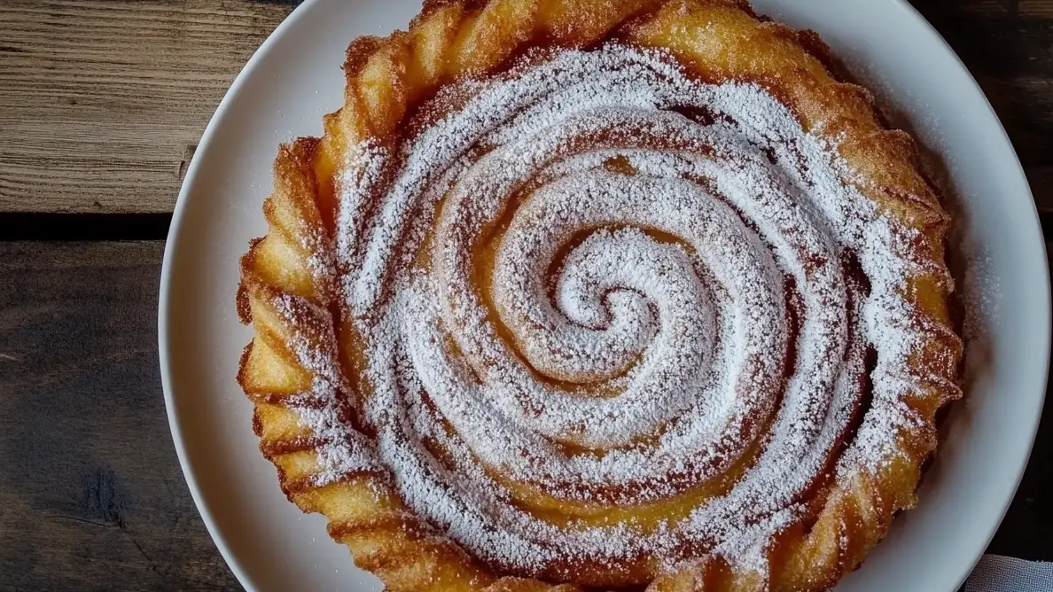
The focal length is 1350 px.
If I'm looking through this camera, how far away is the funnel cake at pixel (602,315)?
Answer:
16.0 in
